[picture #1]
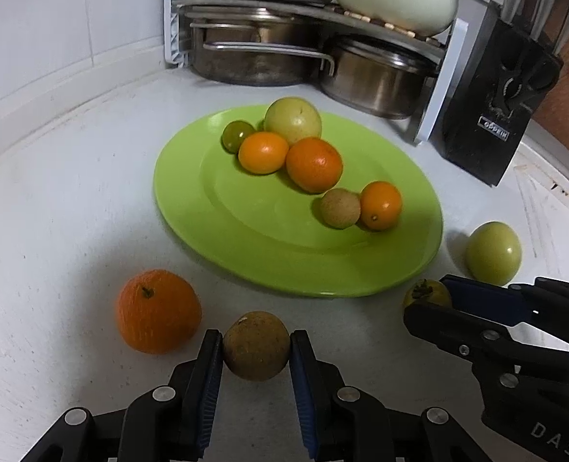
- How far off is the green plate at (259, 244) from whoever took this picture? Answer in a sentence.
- The distance between the lens and the green plate at (259, 244) is 170 mm.
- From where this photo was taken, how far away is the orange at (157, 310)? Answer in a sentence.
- The z-distance from the camera to the orange at (157, 310) is 112 mm.
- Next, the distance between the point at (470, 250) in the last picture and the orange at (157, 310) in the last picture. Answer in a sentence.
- The direct distance between the point at (470, 250) in the last picture and the orange at (157, 310) in the last picture works out to 211 mm.
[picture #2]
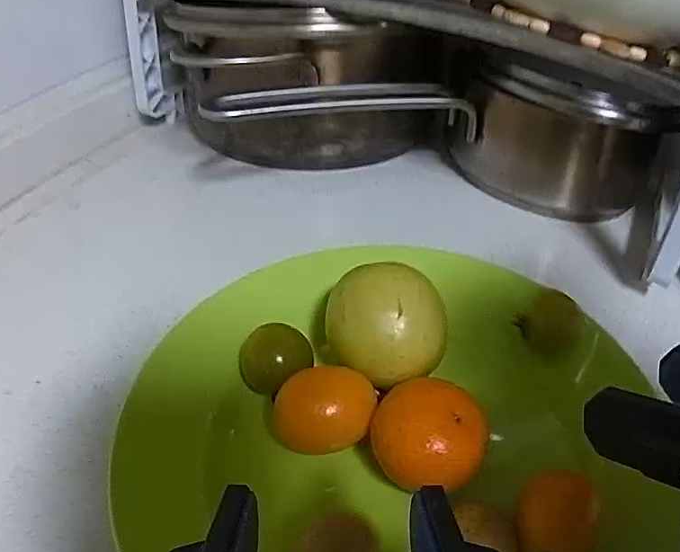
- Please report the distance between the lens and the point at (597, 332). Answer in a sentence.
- The estimated depth of the point at (597, 332) from the camera is 234 mm.
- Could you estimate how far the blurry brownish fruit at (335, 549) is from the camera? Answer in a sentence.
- In this image, the depth of the blurry brownish fruit at (335, 549) is roughly 163 mm.
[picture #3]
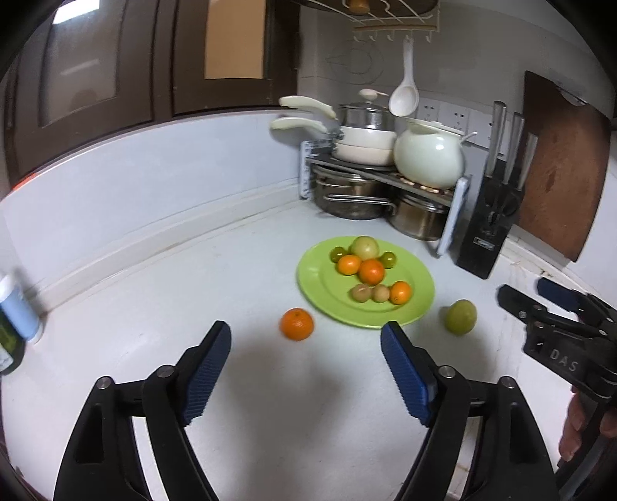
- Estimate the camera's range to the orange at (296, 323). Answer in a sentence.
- The camera's distance to the orange at (296, 323) comes out to 265 mm.
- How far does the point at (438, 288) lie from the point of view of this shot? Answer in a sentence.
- The point at (438, 288) has a depth from the camera of 364 mm.
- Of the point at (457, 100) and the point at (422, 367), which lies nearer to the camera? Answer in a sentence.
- Depth-wise, of the point at (457, 100) and the point at (422, 367), the nearer is the point at (422, 367).
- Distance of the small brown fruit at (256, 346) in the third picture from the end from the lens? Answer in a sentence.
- The estimated depth of the small brown fruit at (256, 346) in the third picture from the end from the camera is 101 mm.
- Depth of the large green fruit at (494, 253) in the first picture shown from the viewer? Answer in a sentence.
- Looking through the camera, the large green fruit at (494, 253) in the first picture shown is about 175 mm away.
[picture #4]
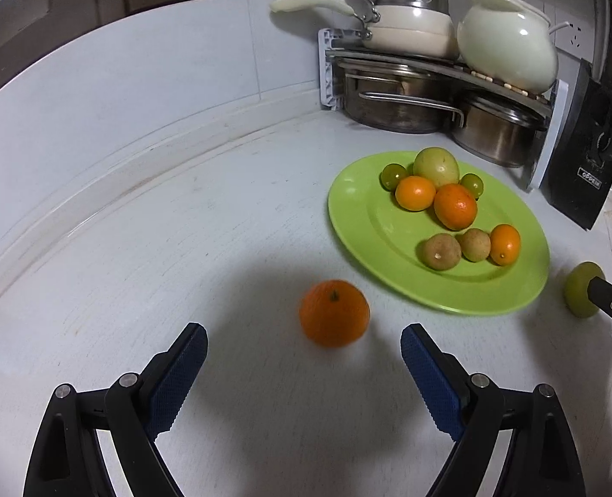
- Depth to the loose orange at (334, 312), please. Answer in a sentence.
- From where the picture was taken, the loose orange at (334, 312) is about 134 mm away.
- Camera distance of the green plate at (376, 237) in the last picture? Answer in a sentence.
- The green plate at (376, 237) in the last picture lies at roughly 199 mm from the camera.
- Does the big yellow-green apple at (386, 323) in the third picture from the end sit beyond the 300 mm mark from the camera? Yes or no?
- no
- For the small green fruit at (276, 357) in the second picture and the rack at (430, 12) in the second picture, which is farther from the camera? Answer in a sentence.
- Out of the small green fruit at (276, 357) in the second picture and the rack at (430, 12) in the second picture, the one further from the camera is the rack.
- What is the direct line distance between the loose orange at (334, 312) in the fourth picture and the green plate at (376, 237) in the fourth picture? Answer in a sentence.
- As the crow flies, the loose orange at (334, 312) in the fourth picture to the green plate at (376, 237) in the fourth picture is 86 mm.
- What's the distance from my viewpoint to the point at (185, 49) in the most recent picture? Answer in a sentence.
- From where the picture was taken, the point at (185, 49) in the most recent picture is about 262 mm away.
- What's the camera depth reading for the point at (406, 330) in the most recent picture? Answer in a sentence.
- The camera is separated from the point at (406, 330) in the most recent picture by 101 mm.
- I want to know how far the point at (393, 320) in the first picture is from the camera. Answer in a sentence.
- The distance from the camera to the point at (393, 320) in the first picture is 163 mm.
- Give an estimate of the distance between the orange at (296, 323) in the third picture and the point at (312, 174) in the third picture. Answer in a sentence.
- The straight-line distance between the orange at (296, 323) in the third picture and the point at (312, 174) in the third picture is 450 mm.
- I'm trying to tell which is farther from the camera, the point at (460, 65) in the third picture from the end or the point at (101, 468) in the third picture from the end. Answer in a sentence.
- Comparing the point at (460, 65) in the third picture from the end with the point at (101, 468) in the third picture from the end, the object at greater depth is the point at (460, 65) in the third picture from the end.
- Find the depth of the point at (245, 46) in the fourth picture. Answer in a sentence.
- The distance between the lens and the point at (245, 46) in the fourth picture is 315 mm.
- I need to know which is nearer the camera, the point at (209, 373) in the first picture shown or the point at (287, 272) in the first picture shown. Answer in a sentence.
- Looking at the point at (209, 373) in the first picture shown and the point at (287, 272) in the first picture shown, what sits nearer the lens is the point at (209, 373) in the first picture shown.
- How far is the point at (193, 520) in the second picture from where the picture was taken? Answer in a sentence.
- The point at (193, 520) in the second picture lies at roughly 168 mm from the camera.
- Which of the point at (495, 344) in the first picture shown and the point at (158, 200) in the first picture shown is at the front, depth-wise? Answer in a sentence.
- Looking at the point at (495, 344) in the first picture shown and the point at (158, 200) in the first picture shown, the camera sits closer to the point at (495, 344) in the first picture shown.
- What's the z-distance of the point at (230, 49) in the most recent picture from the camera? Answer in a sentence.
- The point at (230, 49) in the most recent picture appears at a camera distance of 304 mm.
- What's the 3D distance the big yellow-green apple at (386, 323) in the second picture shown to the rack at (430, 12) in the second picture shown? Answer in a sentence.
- The rack at (430, 12) in the second picture shown lies at a distance from the big yellow-green apple at (386, 323) in the second picture shown of about 172 mm.
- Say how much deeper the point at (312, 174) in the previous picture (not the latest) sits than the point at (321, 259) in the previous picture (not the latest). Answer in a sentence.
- Subtracting the depth of the point at (321, 259) in the previous picture (not the latest) from that of the point at (312, 174) in the previous picture (not the latest) gives 198 mm.
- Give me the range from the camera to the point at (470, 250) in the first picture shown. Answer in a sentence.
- The point at (470, 250) in the first picture shown appears at a camera distance of 194 mm.
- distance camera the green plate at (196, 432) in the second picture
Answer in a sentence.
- The green plate at (196, 432) in the second picture is at a depth of 196 mm.
